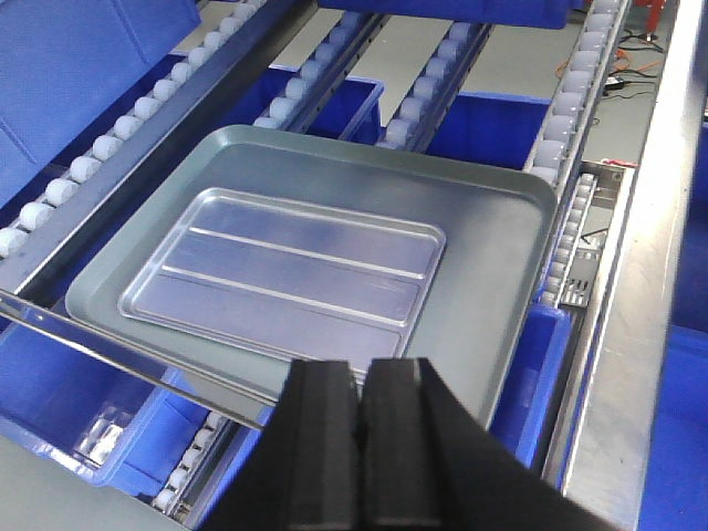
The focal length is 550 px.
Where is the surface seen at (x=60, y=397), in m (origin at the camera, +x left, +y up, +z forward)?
(0.490, -0.252, 0.921)

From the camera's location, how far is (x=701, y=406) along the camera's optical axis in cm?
82.3

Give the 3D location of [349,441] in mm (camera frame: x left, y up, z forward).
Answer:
(1, -31, 86)

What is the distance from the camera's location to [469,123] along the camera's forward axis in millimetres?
1217

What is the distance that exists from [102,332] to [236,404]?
0.13 m

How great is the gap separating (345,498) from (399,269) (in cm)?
35.9

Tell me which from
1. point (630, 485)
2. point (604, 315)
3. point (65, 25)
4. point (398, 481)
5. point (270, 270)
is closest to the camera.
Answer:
point (398, 481)

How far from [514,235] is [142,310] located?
0.30m

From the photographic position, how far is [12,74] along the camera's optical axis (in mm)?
565

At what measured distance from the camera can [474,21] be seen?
0.64m

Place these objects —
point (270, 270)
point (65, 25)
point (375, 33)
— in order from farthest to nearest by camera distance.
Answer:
point (375, 33) > point (65, 25) > point (270, 270)

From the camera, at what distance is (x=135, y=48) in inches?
27.05

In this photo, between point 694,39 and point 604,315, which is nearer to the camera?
point 604,315

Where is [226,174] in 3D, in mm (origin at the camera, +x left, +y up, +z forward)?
(125, 72, 535)

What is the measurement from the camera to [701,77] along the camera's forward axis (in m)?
0.48

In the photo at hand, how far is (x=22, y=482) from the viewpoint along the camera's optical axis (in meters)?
1.17

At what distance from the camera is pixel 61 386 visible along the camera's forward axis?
36.58 inches

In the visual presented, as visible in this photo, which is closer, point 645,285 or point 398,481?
point 398,481

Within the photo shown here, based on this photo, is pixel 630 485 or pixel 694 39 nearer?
pixel 630 485

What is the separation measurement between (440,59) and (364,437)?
1.938ft

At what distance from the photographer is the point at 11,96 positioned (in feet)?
1.87

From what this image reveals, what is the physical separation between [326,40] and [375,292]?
0.41 meters

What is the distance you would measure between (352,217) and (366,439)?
39.0 centimetres
